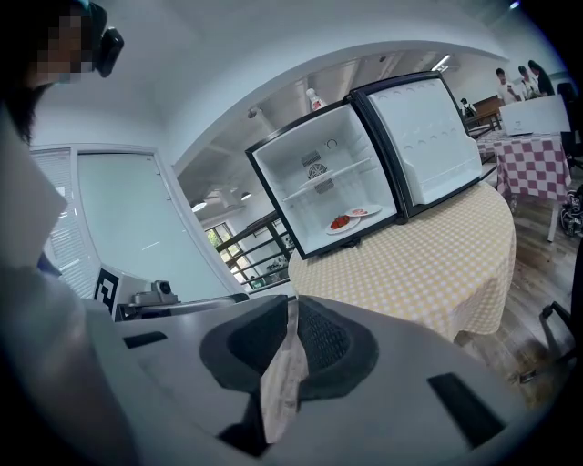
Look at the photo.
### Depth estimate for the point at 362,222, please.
About 19.5 inches

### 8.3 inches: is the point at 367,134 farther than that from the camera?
Yep

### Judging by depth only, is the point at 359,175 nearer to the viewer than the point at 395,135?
Nope

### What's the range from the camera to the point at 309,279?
About 18.4 inches

